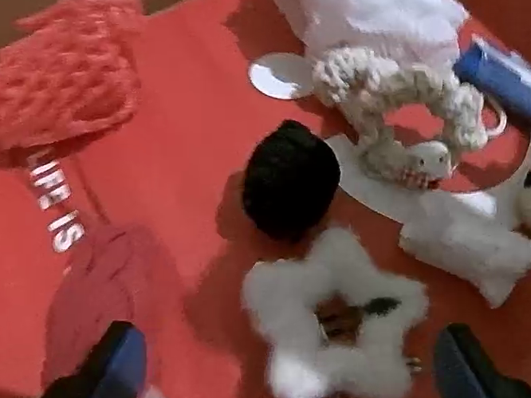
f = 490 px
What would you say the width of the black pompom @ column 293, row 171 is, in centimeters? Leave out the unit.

3

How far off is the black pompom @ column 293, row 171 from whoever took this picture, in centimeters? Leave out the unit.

16

